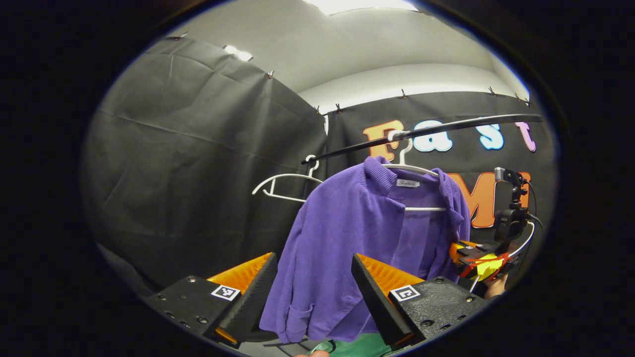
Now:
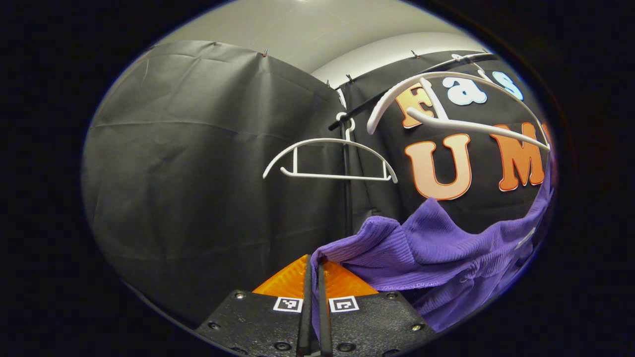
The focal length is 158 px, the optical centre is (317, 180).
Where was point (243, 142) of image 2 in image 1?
[238, 159]
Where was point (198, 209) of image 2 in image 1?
[201, 204]
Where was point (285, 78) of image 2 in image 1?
[281, 104]
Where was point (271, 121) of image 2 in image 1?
[262, 144]
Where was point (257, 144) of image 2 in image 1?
[247, 162]
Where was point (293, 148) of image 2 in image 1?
[272, 178]
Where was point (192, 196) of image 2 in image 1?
[199, 194]
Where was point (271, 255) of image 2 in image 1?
[244, 243]
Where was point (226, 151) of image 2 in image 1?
[226, 165]
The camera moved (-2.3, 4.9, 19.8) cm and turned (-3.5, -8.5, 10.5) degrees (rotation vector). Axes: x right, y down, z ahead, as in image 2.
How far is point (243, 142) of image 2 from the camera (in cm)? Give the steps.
Same point in image 1: (238, 159)
Lens distortion: too large to triangulate
Estimated depth ≈ 43.0 cm
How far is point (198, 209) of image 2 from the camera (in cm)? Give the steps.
Same point in image 1: (201, 204)
Lens distortion: too large to triangulate
Estimated depth ≈ 29.7 cm
